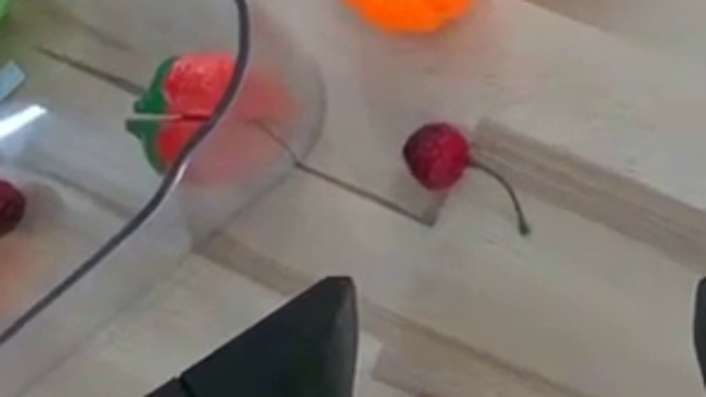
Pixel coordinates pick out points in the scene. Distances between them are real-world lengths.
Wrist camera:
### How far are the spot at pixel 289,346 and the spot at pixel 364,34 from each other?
approx. 21.3 cm

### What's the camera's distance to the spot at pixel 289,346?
approx. 8.4 cm

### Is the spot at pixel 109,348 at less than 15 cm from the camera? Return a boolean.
false

